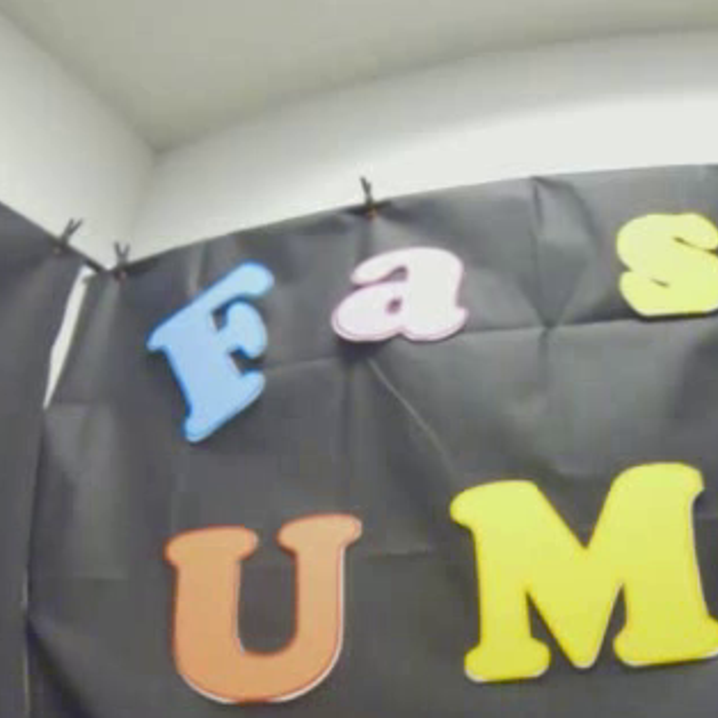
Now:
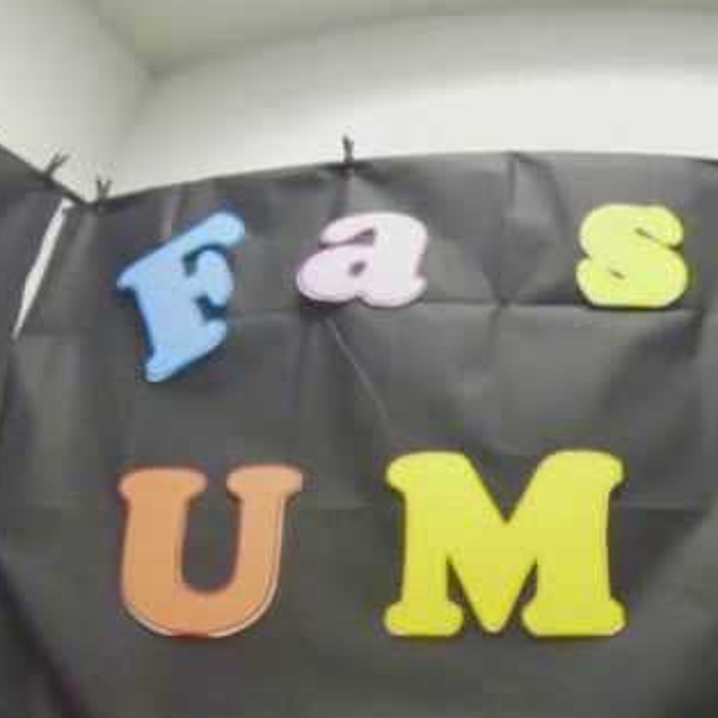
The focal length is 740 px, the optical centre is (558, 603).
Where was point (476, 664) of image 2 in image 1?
[570, 703]
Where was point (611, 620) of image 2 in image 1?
[712, 641]
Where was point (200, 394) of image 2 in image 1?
[242, 449]
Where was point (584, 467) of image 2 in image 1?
[660, 481]
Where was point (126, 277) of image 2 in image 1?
[156, 338]
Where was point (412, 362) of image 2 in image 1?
[463, 393]
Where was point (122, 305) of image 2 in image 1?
[154, 367]
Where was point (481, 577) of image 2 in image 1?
[565, 609]
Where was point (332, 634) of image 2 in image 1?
[409, 687]
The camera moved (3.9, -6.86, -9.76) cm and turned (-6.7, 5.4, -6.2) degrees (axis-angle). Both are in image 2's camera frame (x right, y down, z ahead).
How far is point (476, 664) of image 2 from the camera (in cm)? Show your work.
Same point in image 1: (570, 703)
Lens distortion: too large to triangulate
Depth by eye ≈ 106.4 cm
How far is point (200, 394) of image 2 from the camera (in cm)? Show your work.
Same point in image 1: (242, 449)
Lens distortion: too large to triangulate
Depth by eye ≈ 107.3 cm
